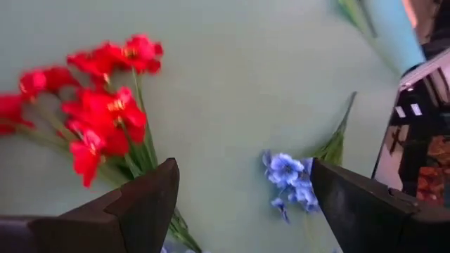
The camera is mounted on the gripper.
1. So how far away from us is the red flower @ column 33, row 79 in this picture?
approx. 16 centimetres
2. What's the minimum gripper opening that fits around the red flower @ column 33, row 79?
approx. 2 centimetres
